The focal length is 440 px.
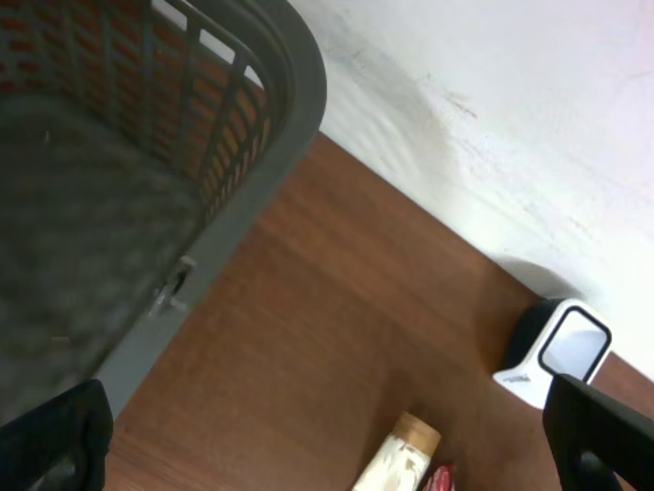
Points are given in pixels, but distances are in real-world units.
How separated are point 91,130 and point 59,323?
0.624 ft

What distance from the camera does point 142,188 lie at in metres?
0.443

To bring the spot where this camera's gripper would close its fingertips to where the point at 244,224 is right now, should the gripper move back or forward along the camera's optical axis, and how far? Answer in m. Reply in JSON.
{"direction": "forward", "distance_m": 0.118}

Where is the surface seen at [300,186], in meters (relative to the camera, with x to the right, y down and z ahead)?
(-0.033, -0.072, 0.544)

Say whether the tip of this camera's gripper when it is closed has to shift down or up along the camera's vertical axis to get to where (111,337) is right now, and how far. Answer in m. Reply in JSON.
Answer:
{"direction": "down", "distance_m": 0.049}

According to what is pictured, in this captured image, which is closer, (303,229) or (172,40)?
(172,40)

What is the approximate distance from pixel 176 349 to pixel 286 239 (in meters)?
0.170

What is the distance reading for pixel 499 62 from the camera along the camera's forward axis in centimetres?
37.4

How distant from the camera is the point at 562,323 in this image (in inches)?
20.29

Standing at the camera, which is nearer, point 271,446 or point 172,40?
point 172,40

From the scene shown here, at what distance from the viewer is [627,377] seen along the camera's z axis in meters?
0.631

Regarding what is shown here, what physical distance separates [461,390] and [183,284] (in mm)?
446

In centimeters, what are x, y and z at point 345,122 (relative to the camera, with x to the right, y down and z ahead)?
(2.2, -15.0, 53.8)

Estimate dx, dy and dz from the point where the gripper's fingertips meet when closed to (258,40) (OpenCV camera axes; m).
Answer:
(-0.040, -0.155, 0.166)

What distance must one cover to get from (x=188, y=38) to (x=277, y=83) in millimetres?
76

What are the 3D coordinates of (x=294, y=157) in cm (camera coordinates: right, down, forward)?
(-1.7, -4.6, 23.3)

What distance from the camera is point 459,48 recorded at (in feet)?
1.254

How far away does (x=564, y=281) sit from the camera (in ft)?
1.859

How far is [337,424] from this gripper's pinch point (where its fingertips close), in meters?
0.421

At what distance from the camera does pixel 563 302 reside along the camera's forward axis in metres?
0.516

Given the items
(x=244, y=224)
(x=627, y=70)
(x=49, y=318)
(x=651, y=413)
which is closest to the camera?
(x=244, y=224)

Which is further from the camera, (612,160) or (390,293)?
(390,293)

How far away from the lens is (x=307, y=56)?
25.1 centimetres

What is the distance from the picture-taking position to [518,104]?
0.397 meters

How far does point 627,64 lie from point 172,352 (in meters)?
0.467

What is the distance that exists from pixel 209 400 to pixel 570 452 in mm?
416

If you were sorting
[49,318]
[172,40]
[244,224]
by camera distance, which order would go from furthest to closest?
[49,318] → [172,40] → [244,224]
